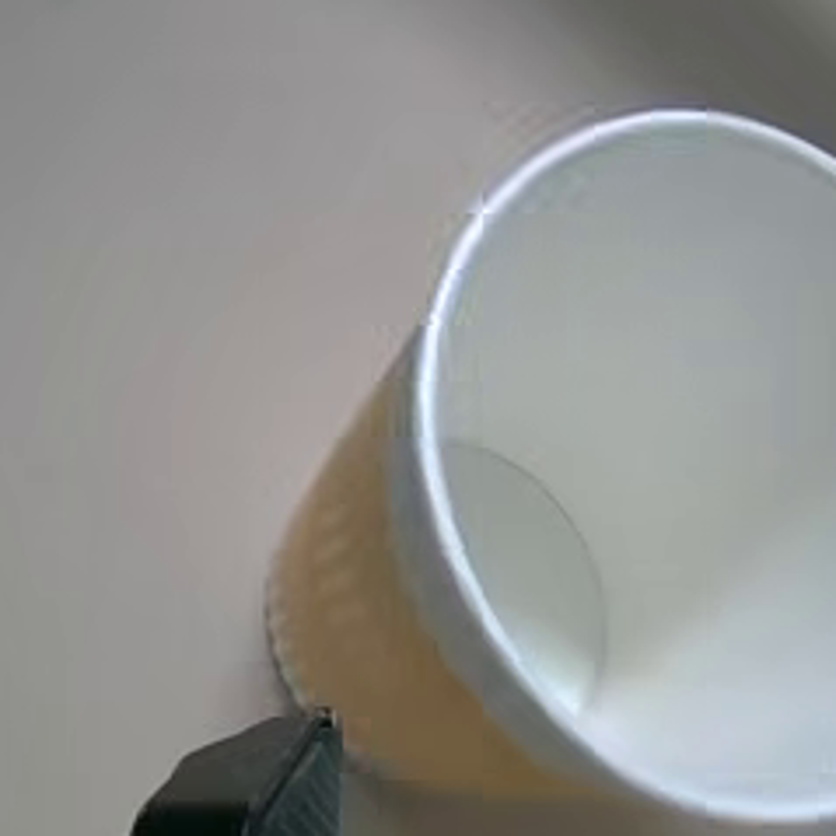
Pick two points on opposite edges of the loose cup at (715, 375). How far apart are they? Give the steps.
Real size ≈ 7.1 cm
Edges: (715, 113), (715, 816)
Size in the image = 816 - 113 = 703 px
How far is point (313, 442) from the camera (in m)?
0.209
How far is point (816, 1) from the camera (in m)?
0.268
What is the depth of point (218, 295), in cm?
20.6
